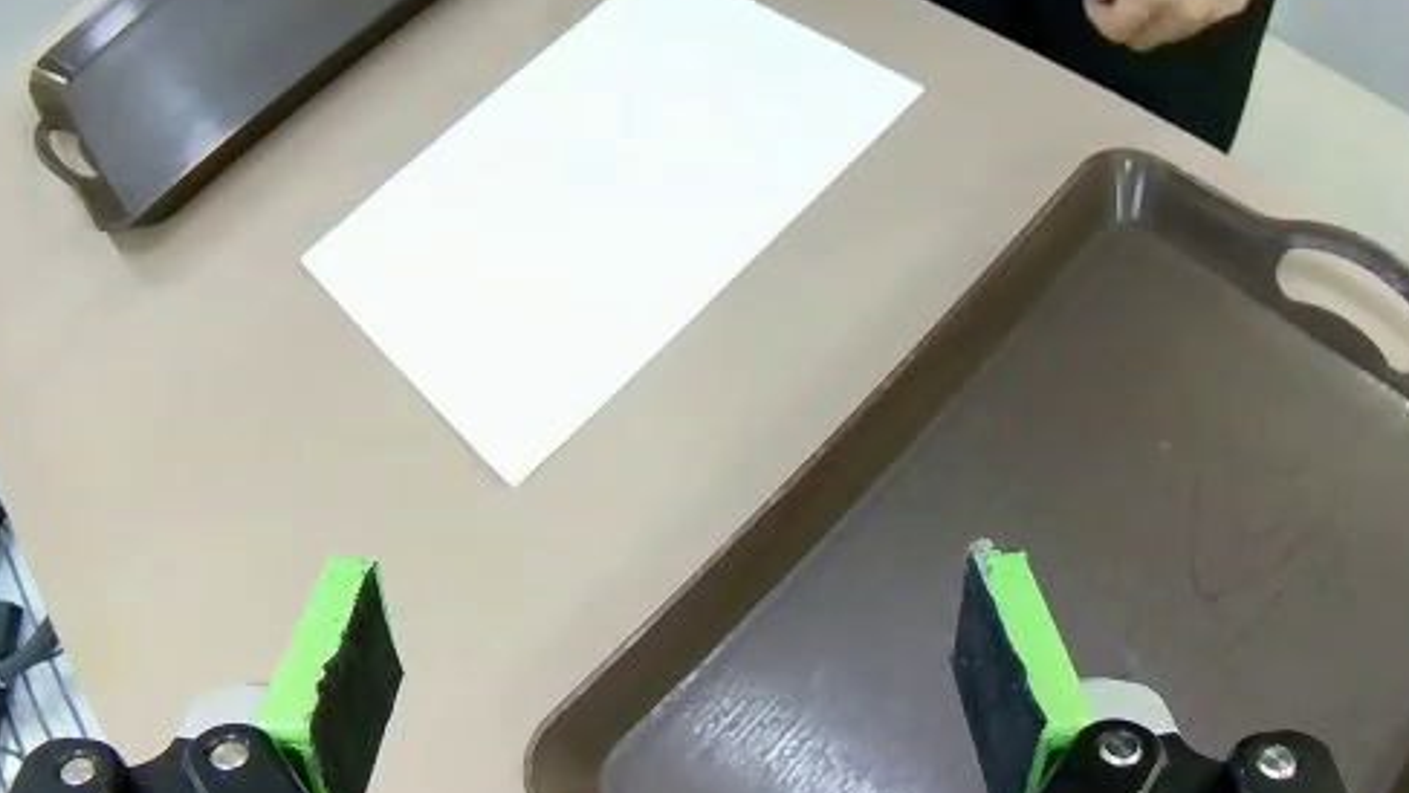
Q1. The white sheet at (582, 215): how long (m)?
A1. About 0.293 m.

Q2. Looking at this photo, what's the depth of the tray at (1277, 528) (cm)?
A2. Maybe 36.6 cm.

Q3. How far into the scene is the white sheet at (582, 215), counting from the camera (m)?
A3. Looks like 0.549 m.

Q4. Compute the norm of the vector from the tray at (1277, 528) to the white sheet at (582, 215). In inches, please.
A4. Just about 14.6 in.

